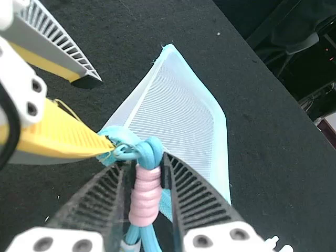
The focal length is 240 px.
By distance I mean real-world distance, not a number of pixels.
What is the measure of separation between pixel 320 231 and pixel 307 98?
107.1 cm

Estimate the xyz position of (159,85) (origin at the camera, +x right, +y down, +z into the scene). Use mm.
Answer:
(-6, -46, 295)

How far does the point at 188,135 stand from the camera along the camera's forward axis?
277 mm

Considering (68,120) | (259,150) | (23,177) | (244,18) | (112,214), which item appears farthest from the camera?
(244,18)

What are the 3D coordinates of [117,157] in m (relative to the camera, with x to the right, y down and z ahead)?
(-0.024, 0.017, 0.119)

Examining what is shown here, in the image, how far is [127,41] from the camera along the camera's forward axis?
334 mm

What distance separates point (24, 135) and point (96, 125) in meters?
0.185

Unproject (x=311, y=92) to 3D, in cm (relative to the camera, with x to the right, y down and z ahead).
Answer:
(73.0, -15.0, 119.2)

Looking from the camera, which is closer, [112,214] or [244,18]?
[112,214]

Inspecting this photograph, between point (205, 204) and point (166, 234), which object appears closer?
point (205, 204)

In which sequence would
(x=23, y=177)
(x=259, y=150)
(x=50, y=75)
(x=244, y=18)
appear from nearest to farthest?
(x=23, y=177)
(x=50, y=75)
(x=259, y=150)
(x=244, y=18)

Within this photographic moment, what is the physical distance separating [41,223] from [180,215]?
17.9cm

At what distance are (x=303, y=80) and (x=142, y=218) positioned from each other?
52.13 inches

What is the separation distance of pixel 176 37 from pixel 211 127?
0.158 m

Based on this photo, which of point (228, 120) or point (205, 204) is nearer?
point (205, 204)

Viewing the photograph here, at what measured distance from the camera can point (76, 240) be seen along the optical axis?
0.237ft

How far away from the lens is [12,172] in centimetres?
22.1

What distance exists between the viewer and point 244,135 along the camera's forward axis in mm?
337

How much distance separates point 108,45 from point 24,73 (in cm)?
25.3

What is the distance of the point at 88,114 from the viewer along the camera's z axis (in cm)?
26.9

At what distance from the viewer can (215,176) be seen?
0.289 meters

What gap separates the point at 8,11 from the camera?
0.326 ft

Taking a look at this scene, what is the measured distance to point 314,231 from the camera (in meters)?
0.310
